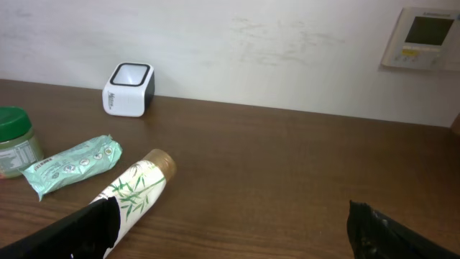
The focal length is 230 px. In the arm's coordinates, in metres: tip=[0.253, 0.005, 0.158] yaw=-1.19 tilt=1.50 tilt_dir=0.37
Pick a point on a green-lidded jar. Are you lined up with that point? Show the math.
Green-lidded jar: pixel (21, 153)
Going straight down, the gripper lands: below the picture
Error right in the picture: about -0.279 m
Error up in the picture: about 0.197 m
Picture right, in the arm's axes = (cos(yaw), sin(yaw)) = (cos(-1.19), sin(-1.19)) = (0.372, -0.928)
Picture up, in the arm's axes = (-sin(yaw), cos(yaw)) = (0.928, 0.372)
Move = error right * picture right + error up * picture up = -0.279 * (0.372, -0.928) + 0.197 * (0.928, 0.372) = (0.079, 0.332) m
Target = tip + move = (0.253, 0.005) + (0.079, 0.332) = (0.332, 0.337) m
Length of the move = sqrt(0.079^2 + 0.332^2) = 0.341 m
Lined up (within 0.02 m)? 0.341 >= 0.02, so no
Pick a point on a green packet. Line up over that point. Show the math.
Green packet: pixel (91, 157)
Going straight down, the gripper lands: below the picture
Error right in the picture: about -0.188 m
Error up in the picture: about 0.205 m
Picture right, in the arm's axes = (cos(yaw), sin(yaw)) = (cos(-1.19), sin(-1.19)) = (0.372, -0.928)
Picture up, in the arm's axes = (-sin(yaw), cos(yaw)) = (0.928, 0.372)
Move = error right * picture right + error up * picture up = -0.188 * (0.372, -0.928) + 0.205 * (0.928, 0.372) = (0.120, 0.251) m
Target = tip + move = (0.253, 0.005) + (0.120, 0.251) = (0.373, 0.256) m
Length of the move = sqrt(0.120^2 + 0.251^2) = 0.278 m
Lined up before the move (within 0.02 m)? 0.278 >= 0.02, so no
